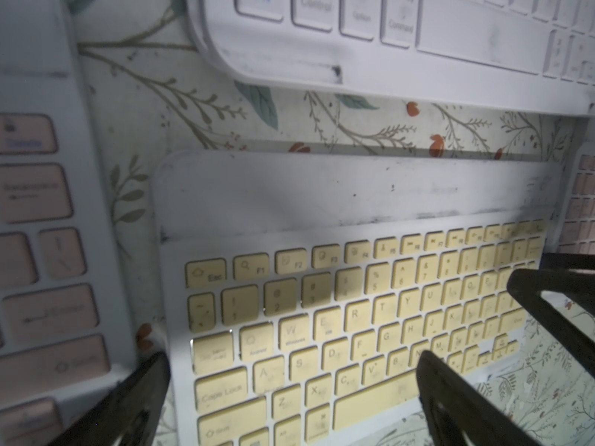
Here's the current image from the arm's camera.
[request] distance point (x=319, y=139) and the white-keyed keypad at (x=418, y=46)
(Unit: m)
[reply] 0.046
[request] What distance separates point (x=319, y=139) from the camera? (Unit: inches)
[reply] 4.0
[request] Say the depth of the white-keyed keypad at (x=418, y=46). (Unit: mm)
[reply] 92
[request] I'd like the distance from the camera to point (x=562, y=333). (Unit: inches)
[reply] 5.0
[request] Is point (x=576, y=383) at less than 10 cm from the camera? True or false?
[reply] False.
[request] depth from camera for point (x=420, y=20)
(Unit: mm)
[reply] 90
